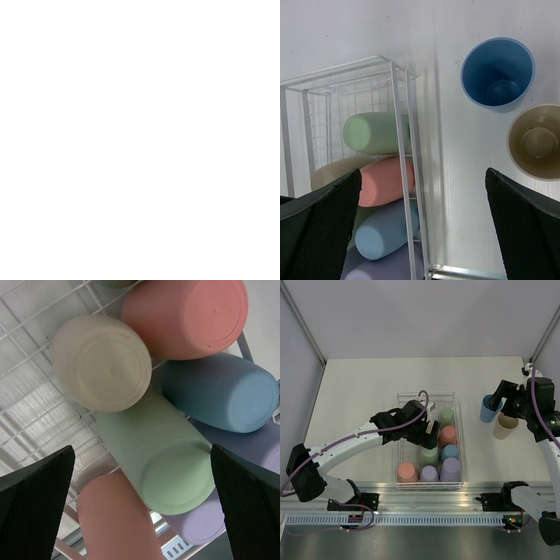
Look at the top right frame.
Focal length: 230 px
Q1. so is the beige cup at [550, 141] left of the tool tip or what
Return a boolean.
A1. false

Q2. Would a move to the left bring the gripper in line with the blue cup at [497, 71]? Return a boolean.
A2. false

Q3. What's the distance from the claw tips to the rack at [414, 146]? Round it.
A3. about 26 cm

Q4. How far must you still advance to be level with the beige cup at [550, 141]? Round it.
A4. about 15 cm

